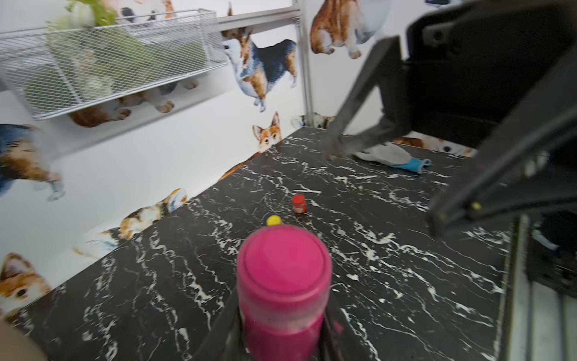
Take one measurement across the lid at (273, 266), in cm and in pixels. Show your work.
Physical span ~ 3.0 cm
Endpoints: (237, 266), (331, 266)
Span in pixels = 331 - 237 = 94 px
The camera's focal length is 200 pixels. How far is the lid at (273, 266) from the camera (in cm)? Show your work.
Distance from the camera = focal length * physical span / span in pixels = 200 * 3.0 / 94 = 6.4 cm
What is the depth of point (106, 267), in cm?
48.2
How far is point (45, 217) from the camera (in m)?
0.454
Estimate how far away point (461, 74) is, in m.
0.108
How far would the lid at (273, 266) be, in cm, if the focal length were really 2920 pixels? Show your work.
Distance from the camera = focal length * physical span / span in pixels = 2920 * 3.0 / 94 = 93.2 cm
